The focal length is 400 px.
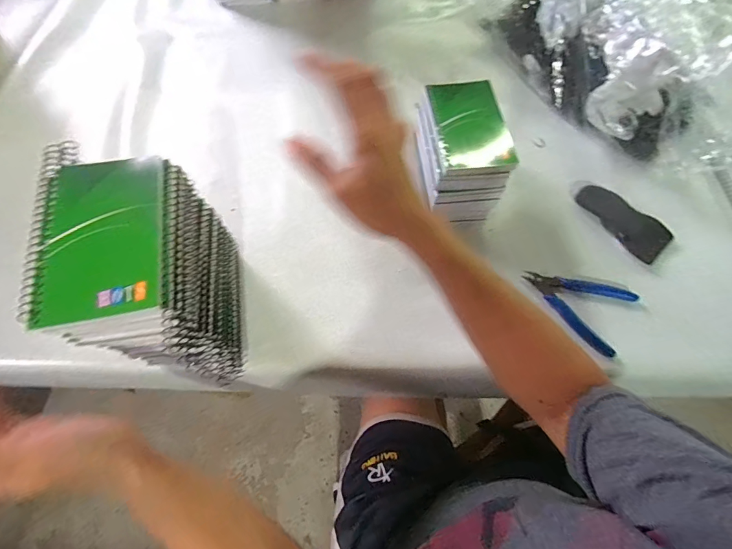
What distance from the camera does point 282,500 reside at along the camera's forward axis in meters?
1.07

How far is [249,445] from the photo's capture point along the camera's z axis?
1111 mm

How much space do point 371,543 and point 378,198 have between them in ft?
1.36

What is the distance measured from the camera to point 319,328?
0.45 metres

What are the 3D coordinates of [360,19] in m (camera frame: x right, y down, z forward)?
(-0.011, -0.464, 0.727)

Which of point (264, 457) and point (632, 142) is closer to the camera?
point (632, 142)

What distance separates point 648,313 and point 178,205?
0.50m

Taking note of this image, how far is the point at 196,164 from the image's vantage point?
538 mm

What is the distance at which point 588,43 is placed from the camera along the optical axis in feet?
1.59

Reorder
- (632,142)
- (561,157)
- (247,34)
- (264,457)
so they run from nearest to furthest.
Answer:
(632,142) → (561,157) → (247,34) → (264,457)

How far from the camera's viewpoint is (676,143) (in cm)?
47.5

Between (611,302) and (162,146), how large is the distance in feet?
1.96

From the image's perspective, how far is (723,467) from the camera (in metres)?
0.22

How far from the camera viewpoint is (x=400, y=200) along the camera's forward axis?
0.29 meters

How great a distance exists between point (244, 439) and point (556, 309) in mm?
960

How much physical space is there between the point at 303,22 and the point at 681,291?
720mm

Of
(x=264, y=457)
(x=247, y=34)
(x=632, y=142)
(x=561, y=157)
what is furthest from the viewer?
(x=264, y=457)

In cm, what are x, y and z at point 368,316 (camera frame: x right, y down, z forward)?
(0.3, 4.8, 45.2)

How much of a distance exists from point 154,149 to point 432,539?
0.55 meters

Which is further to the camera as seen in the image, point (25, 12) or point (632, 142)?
point (25, 12)

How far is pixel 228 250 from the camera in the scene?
0.43 m

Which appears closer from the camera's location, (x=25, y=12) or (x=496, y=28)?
(x=496, y=28)

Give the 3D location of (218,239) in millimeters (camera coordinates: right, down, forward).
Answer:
(-148, -35, 399)
